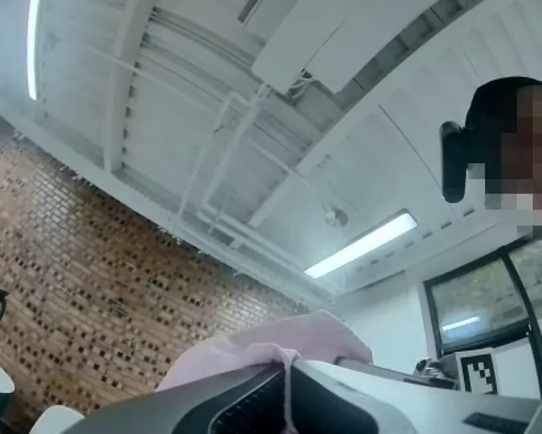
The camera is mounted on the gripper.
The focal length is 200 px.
Depth of the strip light at column 359, row 246 from the viewer (centimetres)? If it isn't there, say "can't see it".
Answer:
It's about 158 centimetres away.
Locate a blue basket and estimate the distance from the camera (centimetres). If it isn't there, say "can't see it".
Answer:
can't see it
